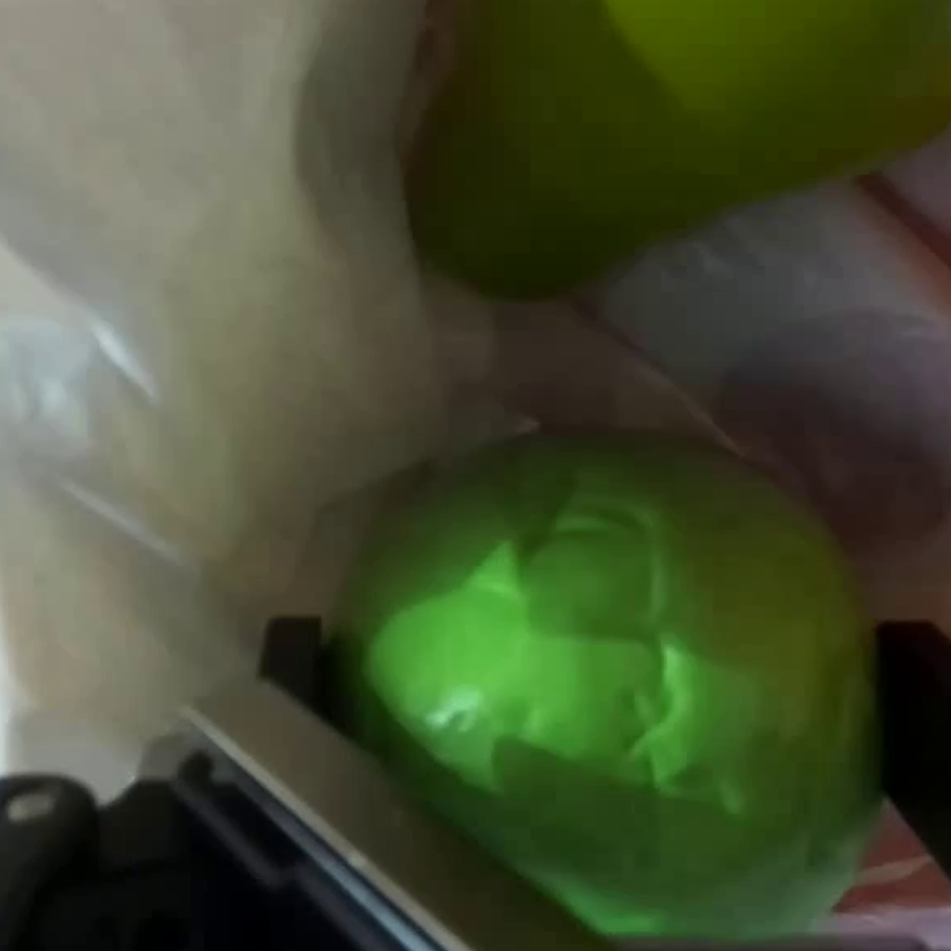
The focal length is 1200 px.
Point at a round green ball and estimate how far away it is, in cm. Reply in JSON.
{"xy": [609, 658], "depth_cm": 12.1}
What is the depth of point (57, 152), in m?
0.103
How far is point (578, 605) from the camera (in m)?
0.124
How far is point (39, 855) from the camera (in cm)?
9.9
